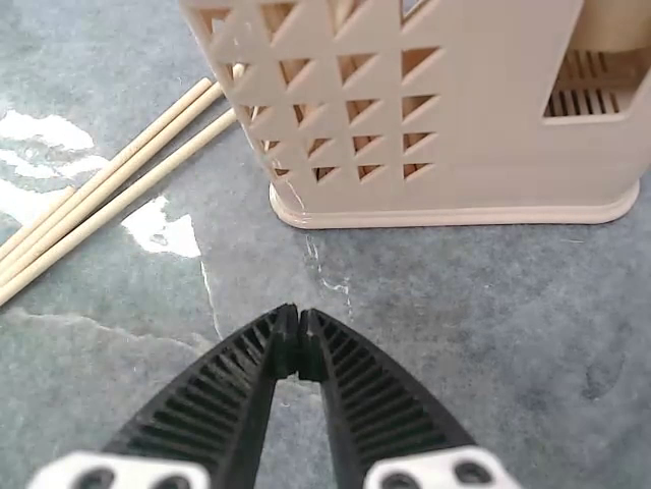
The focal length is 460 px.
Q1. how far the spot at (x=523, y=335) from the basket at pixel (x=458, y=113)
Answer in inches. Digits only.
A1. 3.2

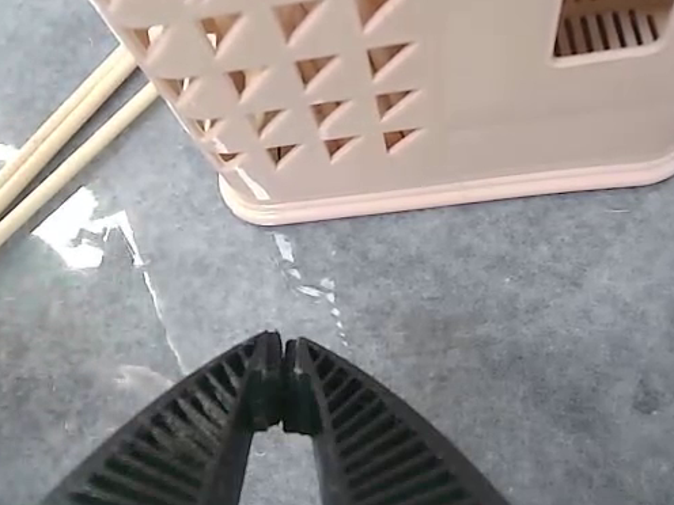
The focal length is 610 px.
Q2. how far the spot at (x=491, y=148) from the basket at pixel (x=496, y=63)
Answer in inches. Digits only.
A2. 1.4

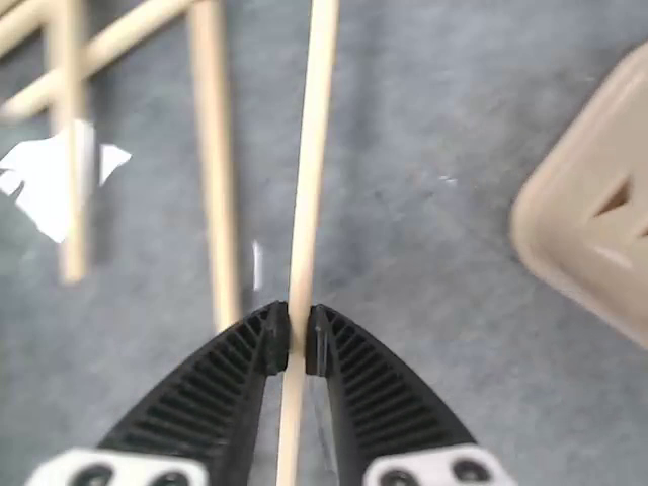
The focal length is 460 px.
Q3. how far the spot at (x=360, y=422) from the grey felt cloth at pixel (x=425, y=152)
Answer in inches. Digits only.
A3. 3.0

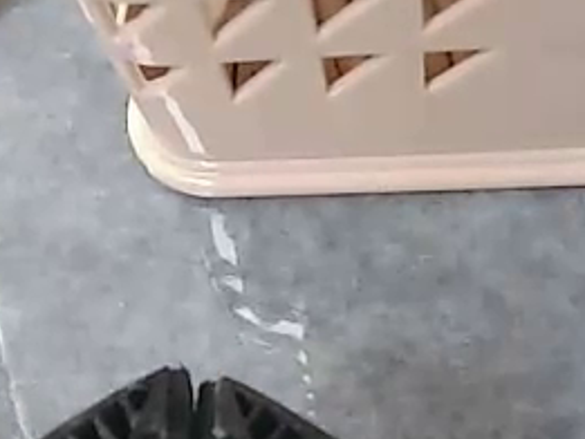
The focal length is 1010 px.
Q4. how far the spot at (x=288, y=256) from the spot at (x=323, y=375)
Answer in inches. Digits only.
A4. 0.9

